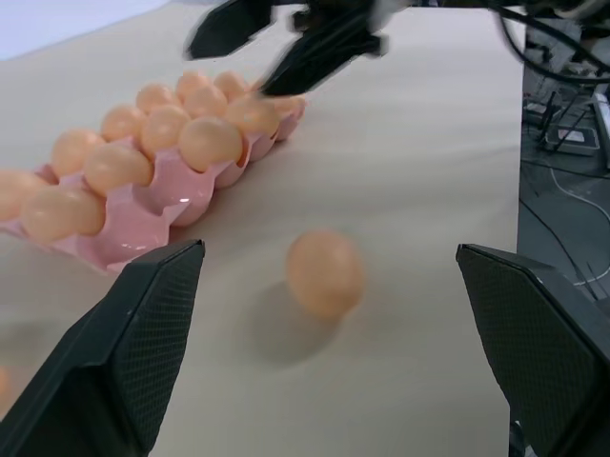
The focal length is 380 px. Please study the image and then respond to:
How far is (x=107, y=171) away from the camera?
0.221m

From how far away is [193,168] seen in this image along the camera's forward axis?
0.254 m

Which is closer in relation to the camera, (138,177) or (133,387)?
(133,387)

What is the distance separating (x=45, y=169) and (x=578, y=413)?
0.976 ft

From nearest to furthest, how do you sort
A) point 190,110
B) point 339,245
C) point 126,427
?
1. point 126,427
2. point 339,245
3. point 190,110

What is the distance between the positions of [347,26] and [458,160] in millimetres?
152

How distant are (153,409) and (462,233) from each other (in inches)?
8.41

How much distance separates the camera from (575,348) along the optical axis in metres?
0.061

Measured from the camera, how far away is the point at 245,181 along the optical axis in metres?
0.302

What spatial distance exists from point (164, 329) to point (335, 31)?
19.5cm

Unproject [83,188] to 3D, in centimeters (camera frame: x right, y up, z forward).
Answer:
(-13.0, 2.4, 21.9)

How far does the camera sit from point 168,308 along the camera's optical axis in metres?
0.075

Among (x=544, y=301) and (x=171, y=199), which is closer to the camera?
(x=544, y=301)

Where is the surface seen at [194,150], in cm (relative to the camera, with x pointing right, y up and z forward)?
(-7.3, 5.3, 25.1)

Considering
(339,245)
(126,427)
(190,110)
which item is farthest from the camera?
(190,110)

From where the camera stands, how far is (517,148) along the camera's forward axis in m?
0.315

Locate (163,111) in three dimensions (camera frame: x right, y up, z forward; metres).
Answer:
(-0.098, 0.082, 0.259)

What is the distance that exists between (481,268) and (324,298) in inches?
3.58

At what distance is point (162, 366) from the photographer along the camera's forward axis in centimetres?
7.2

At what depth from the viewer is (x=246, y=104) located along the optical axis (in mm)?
276

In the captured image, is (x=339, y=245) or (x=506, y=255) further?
(x=339, y=245)

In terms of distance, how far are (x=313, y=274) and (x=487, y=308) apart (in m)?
0.091

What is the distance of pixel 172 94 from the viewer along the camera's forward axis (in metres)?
0.304
